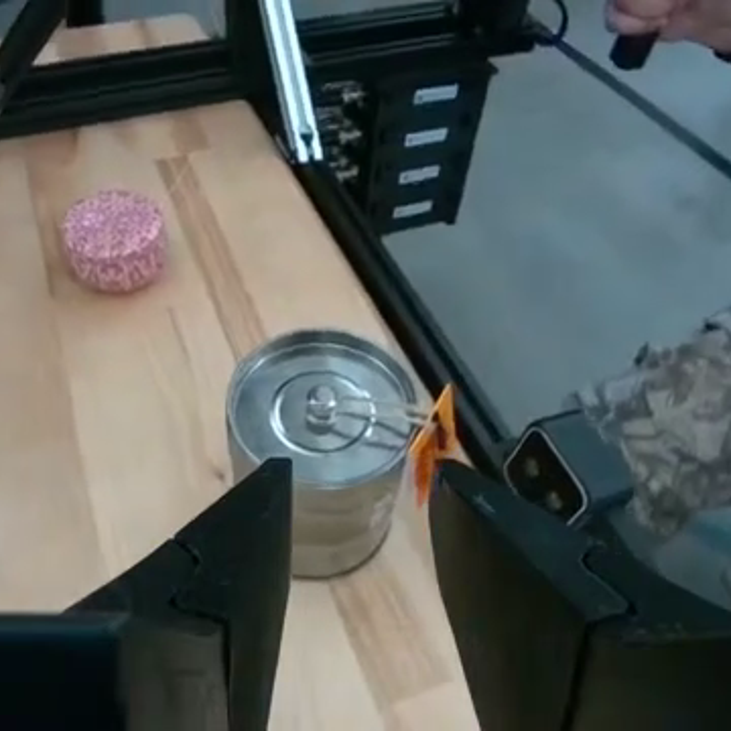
- How far from the tips of my gripper is the silver holder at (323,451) (inches)? A rough figure will do. Number only.
= 6
